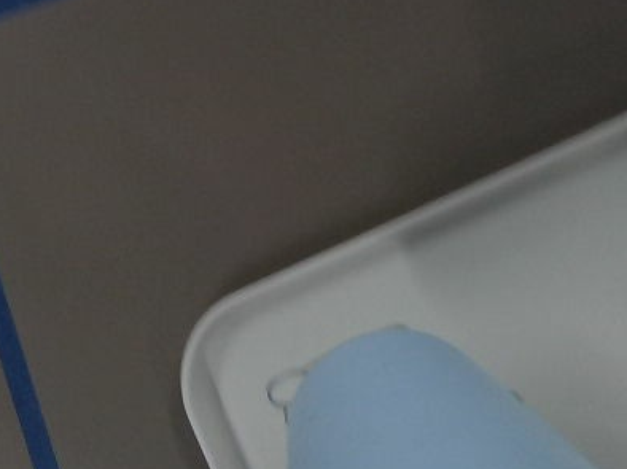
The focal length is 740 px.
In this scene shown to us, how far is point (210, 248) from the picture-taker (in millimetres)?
291

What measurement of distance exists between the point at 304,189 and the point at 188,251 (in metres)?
0.052

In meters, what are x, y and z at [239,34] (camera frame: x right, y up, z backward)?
(-0.030, 0.081, -0.296)

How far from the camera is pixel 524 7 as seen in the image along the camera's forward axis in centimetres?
30.5

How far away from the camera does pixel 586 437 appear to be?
299 millimetres

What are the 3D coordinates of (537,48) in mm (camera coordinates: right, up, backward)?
(89, 75, -304)

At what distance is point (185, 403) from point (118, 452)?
33 mm

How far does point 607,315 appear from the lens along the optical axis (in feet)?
0.987

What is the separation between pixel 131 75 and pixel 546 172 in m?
0.170

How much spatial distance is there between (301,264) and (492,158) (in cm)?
8.7

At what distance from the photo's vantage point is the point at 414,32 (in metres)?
0.301

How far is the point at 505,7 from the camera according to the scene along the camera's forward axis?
30.4 cm

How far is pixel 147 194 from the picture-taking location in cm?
29.1

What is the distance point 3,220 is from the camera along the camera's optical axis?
28.8 cm

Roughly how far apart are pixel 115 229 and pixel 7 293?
5.0cm

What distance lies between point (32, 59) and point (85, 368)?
0.126 meters

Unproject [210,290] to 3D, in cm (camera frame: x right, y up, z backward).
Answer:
(-4.1, -2.2, -29.1)

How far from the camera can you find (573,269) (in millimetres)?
301
